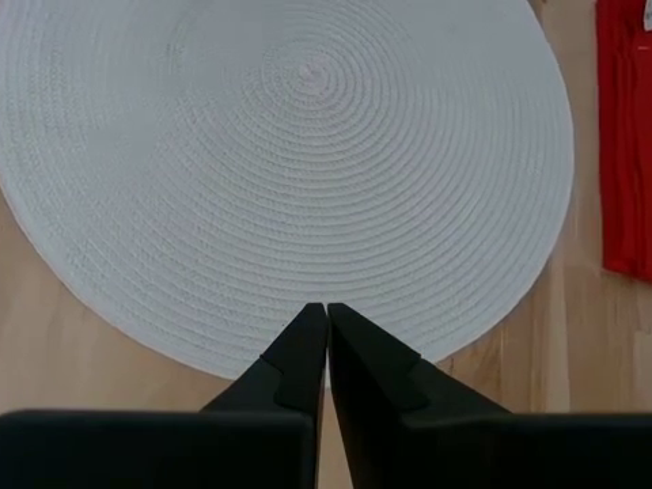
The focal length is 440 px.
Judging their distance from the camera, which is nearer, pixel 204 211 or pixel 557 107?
pixel 204 211

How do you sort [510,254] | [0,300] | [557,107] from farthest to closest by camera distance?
[557,107]
[510,254]
[0,300]

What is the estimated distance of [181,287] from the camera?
8.69 inches

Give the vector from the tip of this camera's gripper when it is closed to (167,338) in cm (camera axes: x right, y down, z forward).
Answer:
(-7.9, 2.7, 10.3)

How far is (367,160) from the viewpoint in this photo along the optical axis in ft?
0.872

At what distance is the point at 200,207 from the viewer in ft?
0.767

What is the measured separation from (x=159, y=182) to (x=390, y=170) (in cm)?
13.4

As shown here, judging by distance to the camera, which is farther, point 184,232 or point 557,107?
point 557,107

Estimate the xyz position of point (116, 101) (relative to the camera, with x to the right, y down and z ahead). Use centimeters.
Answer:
(-11.9, -8.1, 23.8)

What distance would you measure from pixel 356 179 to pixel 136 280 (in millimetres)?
135

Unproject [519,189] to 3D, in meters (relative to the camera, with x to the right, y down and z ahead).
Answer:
(0.122, -0.035, 0.290)

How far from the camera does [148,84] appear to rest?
0.245 m

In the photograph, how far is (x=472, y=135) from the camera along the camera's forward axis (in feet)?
0.956

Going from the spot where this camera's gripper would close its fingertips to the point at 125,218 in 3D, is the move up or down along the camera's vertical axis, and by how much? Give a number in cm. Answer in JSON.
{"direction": "up", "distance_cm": 3.4}

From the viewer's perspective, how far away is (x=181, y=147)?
0.239 m

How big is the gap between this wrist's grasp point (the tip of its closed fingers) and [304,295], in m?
0.127

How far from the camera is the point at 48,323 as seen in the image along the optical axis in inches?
7.92

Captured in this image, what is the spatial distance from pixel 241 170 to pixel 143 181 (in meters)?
0.053

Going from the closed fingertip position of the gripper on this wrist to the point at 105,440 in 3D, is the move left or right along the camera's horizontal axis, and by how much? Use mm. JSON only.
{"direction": "left", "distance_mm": 17}

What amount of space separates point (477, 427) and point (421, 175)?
0.797 feet

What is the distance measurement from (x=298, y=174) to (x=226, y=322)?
92 millimetres

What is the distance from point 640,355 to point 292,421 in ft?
1.050

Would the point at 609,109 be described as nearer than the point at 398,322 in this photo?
No

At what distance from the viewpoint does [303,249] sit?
0.797 ft

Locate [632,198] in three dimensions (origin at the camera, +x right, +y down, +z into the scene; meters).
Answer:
(0.198, -0.030, 0.303)

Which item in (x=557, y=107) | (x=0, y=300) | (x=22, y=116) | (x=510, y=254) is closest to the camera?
(x=0, y=300)

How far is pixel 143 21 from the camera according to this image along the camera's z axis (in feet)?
0.843
